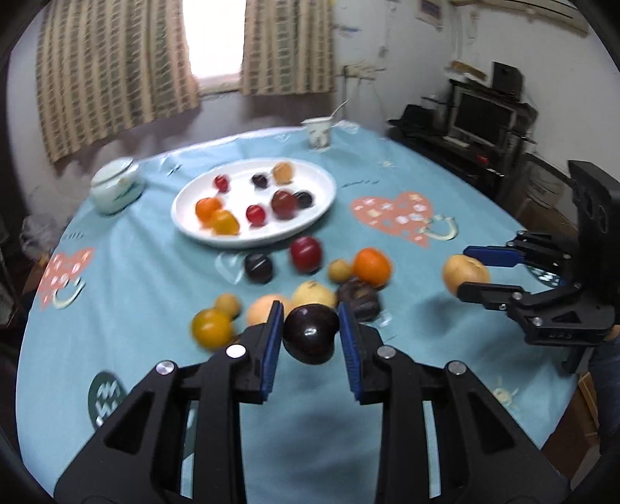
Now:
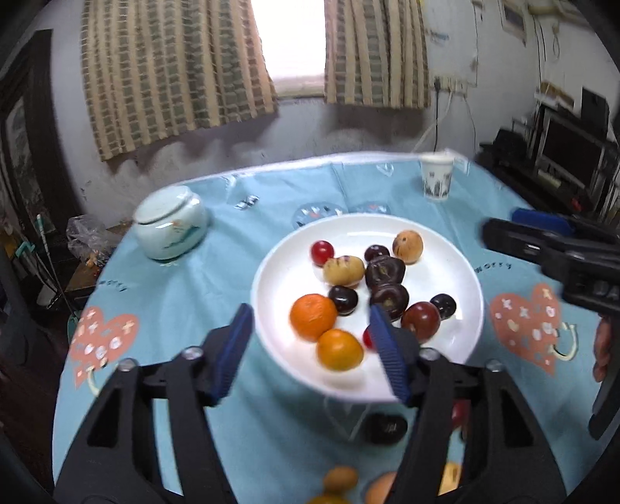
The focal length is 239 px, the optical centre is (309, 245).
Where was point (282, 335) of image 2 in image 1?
[192, 228]
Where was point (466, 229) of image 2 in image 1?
[341, 165]
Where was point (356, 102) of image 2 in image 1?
[267, 92]
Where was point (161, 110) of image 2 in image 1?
[102, 112]
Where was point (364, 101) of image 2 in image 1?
[274, 91]
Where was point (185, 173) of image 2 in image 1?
hidden
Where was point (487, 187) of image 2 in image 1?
[370, 141]
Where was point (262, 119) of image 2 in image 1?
[188, 114]
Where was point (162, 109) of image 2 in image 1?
[103, 111]
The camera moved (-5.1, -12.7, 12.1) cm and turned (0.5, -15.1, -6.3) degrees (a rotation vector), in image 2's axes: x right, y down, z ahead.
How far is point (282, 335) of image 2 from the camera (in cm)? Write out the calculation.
In image 1: (192, 228)
Lens distortion: too large to triangulate
Depth by eye ≈ 22.2 cm
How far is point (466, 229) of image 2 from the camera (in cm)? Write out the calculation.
In image 1: (341, 165)
Lens distortion: too large to triangulate
Depth by eye ≈ 33.7 cm
